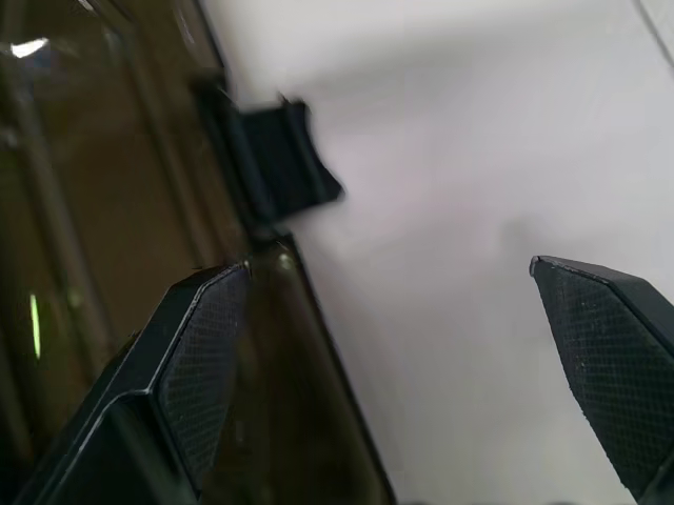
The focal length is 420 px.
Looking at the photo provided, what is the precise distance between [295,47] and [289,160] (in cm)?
4.2

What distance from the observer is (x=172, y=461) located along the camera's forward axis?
0.205 feet

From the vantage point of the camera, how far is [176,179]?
115mm

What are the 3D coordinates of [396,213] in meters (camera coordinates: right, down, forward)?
(0.020, -0.012, 0.131)

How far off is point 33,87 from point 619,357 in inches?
5.92

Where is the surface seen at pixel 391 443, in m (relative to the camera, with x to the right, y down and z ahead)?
(0.016, 0.051, 0.110)

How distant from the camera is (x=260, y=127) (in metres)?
0.125

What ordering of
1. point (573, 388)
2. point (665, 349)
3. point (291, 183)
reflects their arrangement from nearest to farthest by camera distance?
point (665, 349), point (573, 388), point (291, 183)

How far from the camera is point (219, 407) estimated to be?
3.07 inches

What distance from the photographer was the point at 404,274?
127 mm

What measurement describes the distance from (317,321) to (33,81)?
102 millimetres

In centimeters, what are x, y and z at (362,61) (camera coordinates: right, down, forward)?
(1.1, -6.5, 14.1)

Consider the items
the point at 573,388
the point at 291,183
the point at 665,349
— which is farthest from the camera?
the point at 291,183

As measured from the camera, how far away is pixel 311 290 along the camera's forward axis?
0.393 ft

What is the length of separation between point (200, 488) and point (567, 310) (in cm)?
7.9

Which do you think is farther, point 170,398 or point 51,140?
point 51,140

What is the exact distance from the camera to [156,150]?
11.5cm

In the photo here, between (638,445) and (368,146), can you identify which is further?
(368,146)

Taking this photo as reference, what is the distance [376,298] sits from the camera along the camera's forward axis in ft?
0.405

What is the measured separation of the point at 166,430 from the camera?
0.198 feet

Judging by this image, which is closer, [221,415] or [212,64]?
[221,415]

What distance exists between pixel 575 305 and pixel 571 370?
0.045ft
